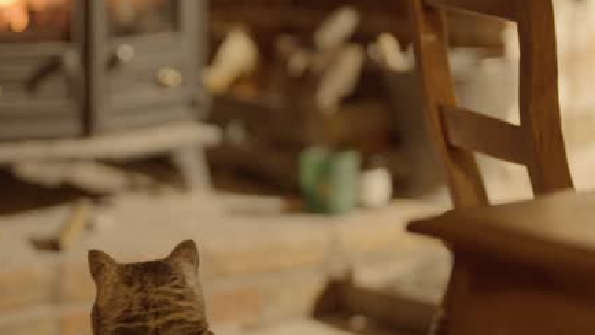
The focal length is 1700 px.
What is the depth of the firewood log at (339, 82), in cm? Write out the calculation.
Endpoints: (363, 49), (316, 107)
Real size ≈ 17.3 cm
Size in the image = √((363 - 316)² + (107 - 49)²) = 75 px
Depth = focal length × real size / size in the image = 1700 × 17.3 / 75 = 392.1 cm
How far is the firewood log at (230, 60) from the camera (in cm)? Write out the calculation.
Endpoints: (249, 31), (211, 94)
Real size ≈ 18.2 cm
Size in the image = √((249 - 211)² + (94 - 31)²) = 74 px
Depth = focal length × real size / size in the image = 1700 × 18.2 / 74 = 418.1 cm
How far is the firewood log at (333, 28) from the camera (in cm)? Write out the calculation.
Endpoints: (356, 8), (317, 49)
Real size ≈ 13.6 cm
Size in the image = √((356 - 317)² + (49 - 8)²) = 57 px
Depth = focal length × real size / size in the image = 1700 × 13.6 / 57 = 405.6 cm
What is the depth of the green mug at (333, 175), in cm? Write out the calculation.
Endpoints: (324, 146), (324, 214)
Real size ≈ 14.9 cm
Size in the image = 214 - 146 = 68 px
Depth = focal length × real size / size in the image = 1700 × 14.9 / 68 = 372.5 cm
